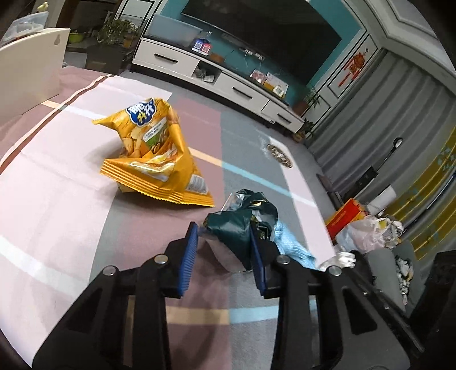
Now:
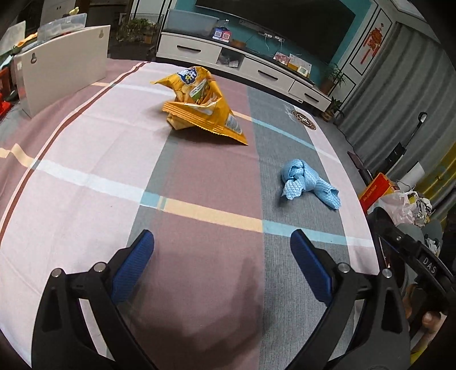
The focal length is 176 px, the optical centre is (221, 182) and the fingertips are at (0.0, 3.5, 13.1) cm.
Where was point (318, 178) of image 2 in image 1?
[295, 242]
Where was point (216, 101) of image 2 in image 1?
[174, 161]
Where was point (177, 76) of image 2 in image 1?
[126, 114]
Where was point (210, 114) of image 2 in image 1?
[165, 180]
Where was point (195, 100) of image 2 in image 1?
[151, 146]
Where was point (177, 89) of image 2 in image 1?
[124, 136]
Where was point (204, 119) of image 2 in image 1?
[157, 186]
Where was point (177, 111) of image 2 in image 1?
[121, 176]
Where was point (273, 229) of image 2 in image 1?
[241, 316]
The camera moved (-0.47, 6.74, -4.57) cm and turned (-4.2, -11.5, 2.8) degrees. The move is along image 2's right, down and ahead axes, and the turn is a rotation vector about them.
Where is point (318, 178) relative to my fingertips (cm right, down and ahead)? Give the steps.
Same point in image 1: (295, 242)
Lens distortion: too large to triangulate
Estimated depth ≈ 21.4 cm
Right of the camera ≈ 13.3 cm
Down from the camera ≈ -0.7 cm
Offset = (right, down, depth) - fingertips = (13.3, -0.7, 21.4) - (0.0, 3.5, 13.1) = (13.3, -4.2, 8.3) cm
Between the fingers? no
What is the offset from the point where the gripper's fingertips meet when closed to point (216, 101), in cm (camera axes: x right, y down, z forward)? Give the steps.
Same point in image 1: (174, 161)
Lens distortion: too large to triangulate
Estimated depth ≈ 18.6 cm
Right of the camera ≈ -0.6 cm
Down from the camera ≈ -9.3 cm
Offset = (right, down, depth) - fingertips = (-0.6, -9.3, 18.6) - (0.0, 3.5, 13.1) = (-0.6, -12.8, 5.5) cm
Between the fingers? no
